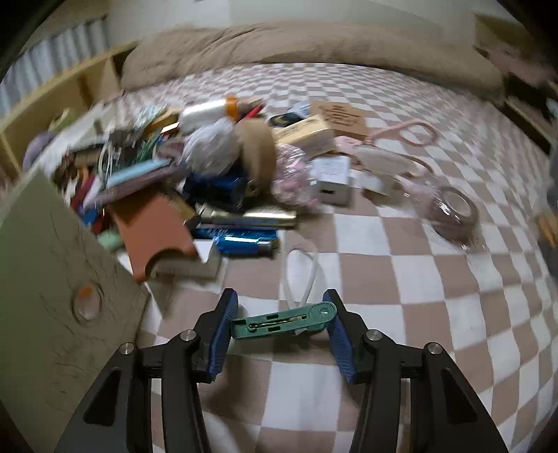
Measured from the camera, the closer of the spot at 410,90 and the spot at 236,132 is the spot at 236,132.
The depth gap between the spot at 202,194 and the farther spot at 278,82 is 10 in.
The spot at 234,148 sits 6 in from the camera.
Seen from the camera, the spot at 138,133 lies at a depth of 8 in.
